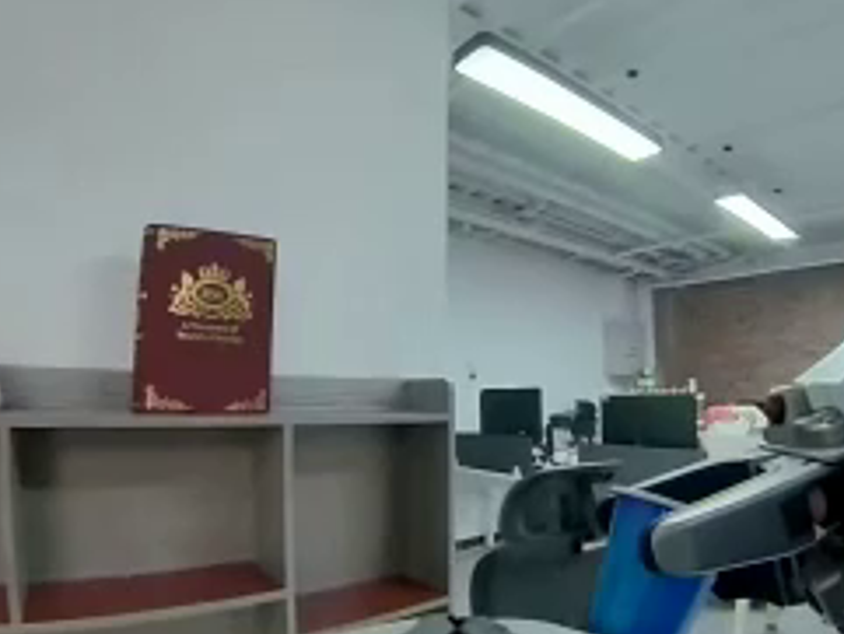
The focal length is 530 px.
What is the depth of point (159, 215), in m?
0.65
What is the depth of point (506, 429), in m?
3.71
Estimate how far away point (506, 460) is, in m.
3.60
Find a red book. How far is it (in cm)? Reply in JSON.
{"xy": [204, 285], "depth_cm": 60.0}
